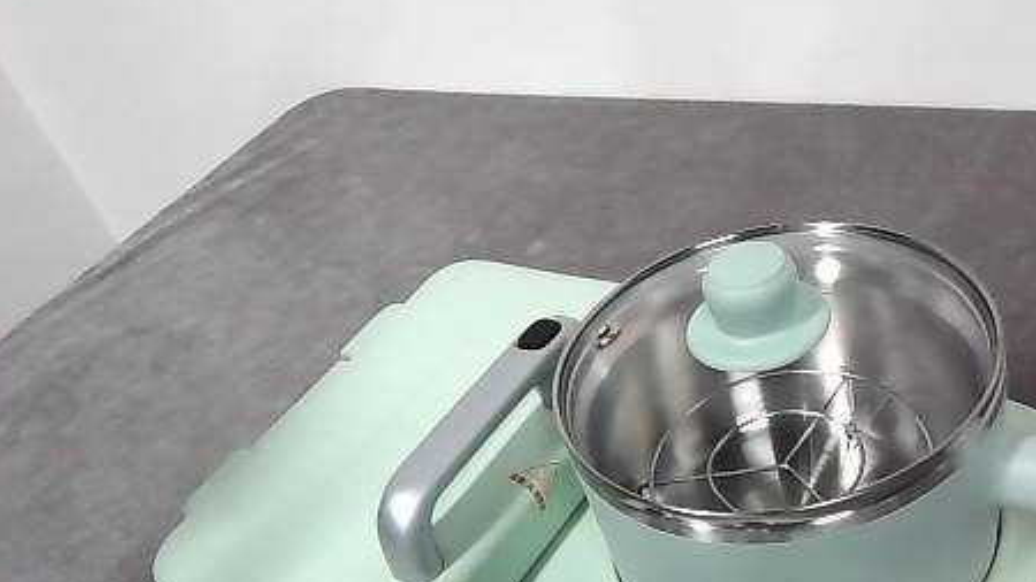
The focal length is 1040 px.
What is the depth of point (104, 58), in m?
1.305
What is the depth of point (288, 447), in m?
0.517
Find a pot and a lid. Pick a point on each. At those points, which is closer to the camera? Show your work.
Pot: pixel (733, 357), depth: about 34.8 cm
Lid: pixel (774, 419), depth: about 39.9 cm
Comparison: 34.8 < 39.9
Answer: pot
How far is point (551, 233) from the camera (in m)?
0.763
